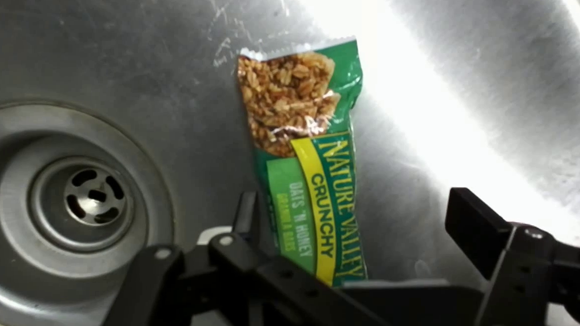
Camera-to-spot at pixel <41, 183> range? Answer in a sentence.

The camera is 200 mm from the spot at pixel <41, 183>.

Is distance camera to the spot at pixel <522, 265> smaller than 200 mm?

yes

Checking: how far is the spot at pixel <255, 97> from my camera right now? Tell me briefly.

148 mm from the camera.

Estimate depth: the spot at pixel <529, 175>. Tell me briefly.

Looks like 178 mm.

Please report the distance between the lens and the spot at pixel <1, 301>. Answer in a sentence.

The depth is 176 mm.

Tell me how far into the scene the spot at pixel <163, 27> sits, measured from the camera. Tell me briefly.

About 153 mm from the camera.

